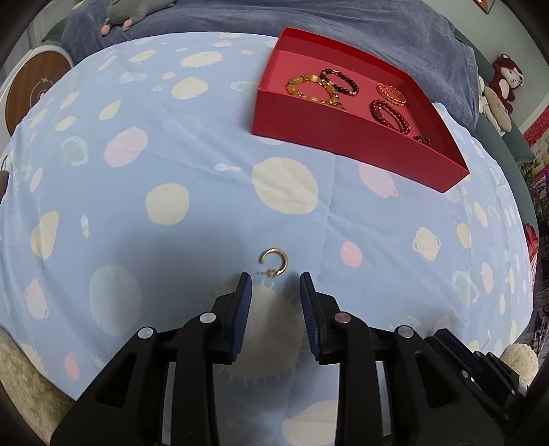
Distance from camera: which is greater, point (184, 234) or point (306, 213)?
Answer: The farther one is point (306, 213).
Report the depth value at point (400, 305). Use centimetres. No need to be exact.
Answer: Somewhere near 14 cm.
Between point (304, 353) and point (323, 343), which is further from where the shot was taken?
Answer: Point (304, 353) sits farther back.
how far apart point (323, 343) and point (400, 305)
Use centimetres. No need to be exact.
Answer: I get 11 cm.
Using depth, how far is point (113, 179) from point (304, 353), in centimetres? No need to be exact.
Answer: Estimated: 19 cm.
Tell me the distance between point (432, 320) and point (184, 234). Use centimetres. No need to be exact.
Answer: ~22 cm
